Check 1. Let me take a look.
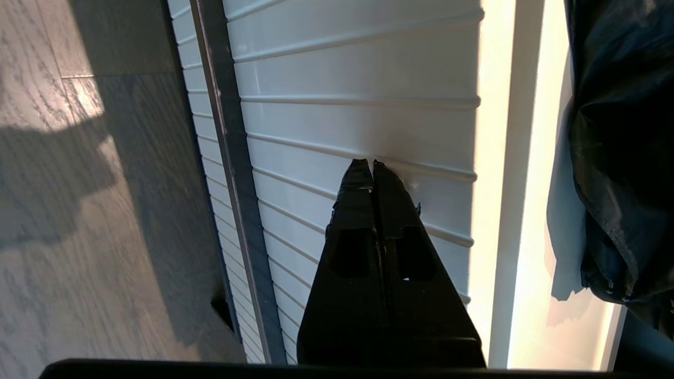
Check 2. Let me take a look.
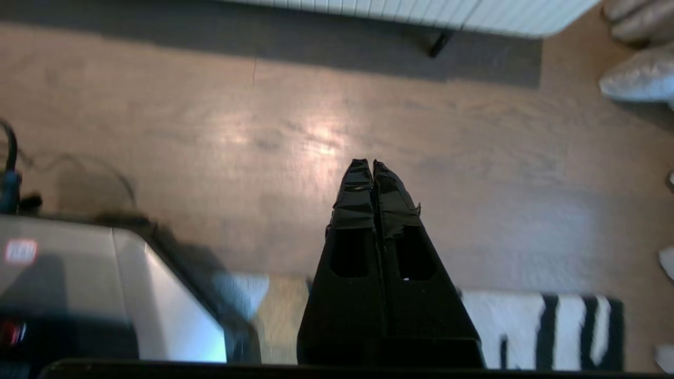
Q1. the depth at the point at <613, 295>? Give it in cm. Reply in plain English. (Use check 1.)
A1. Depth: 16.6 centimeters.

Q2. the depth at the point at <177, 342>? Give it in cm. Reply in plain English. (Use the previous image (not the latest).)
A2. It's about 49.1 centimeters away.

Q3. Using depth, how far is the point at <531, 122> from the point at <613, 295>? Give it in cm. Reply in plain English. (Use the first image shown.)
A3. 11.3 centimeters or so.

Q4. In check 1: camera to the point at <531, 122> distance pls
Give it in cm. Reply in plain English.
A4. Depth: 11.7 centimeters.

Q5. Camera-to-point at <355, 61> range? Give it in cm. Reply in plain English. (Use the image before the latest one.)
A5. Estimated at 14.4 centimeters.

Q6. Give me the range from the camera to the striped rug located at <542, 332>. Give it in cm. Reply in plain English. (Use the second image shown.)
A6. Somewhere near 62.3 centimeters.

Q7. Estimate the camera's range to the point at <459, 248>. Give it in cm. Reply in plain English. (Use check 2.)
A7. Maybe 63.3 centimeters.

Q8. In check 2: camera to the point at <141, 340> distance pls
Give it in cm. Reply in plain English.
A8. Maybe 38.6 centimeters.

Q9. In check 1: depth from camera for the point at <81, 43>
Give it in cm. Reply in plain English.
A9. 35.6 centimeters.

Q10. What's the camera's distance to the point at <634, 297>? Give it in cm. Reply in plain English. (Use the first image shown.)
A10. 15.6 centimeters from the camera.

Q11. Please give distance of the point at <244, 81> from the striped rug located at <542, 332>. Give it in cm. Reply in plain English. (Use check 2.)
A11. My estimate is 72.6 centimeters.

